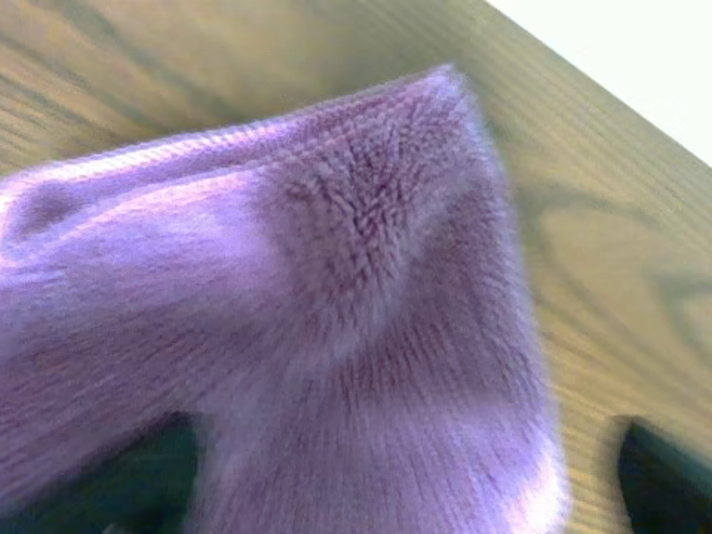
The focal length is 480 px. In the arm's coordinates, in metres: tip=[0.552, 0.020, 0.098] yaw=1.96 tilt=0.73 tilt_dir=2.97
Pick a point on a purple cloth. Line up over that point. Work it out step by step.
Purple cloth: pixel (252, 276)
Spot straight below the gripper: (284, 387)
Error right in the image ≈ -0.018 m
Error up in the image ≈ 0.041 m
Image right, in the arm's axes = (cos(yaw), sin(yaw)) = (cos(1.96), sin(1.96)) = (-0.379, 0.925)
Image up, in the arm's axes = (-sin(yaw), cos(yaw)) = (-0.925, -0.379)
Move = error right × image right + error up × image up = -0.018 × (-0.379, 0.925) + 0.041 × (-0.925, -0.379) = (-0.031, -0.032) m
Target = tip + move = (0.552, 0.020) + (-0.031, -0.032) = (0.521, -0.012) m
Distance to move = √((-0.031)² + (-0.032)²) = 0.045 m
Already lined up (within 0.02 m)? 0.045 ≥ 0.02, so no
